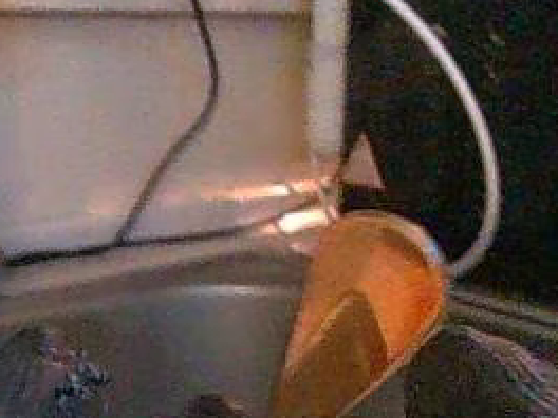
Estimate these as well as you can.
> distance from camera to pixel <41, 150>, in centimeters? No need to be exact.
approximately 67 centimeters
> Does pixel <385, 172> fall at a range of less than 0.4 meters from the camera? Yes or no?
no
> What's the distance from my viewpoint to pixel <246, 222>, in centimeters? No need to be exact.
approximately 82 centimeters
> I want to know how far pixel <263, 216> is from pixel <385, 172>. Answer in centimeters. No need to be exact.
approximately 16 centimeters
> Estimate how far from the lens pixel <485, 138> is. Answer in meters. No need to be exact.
approximately 0.56 meters
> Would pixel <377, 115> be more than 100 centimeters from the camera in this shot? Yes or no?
no
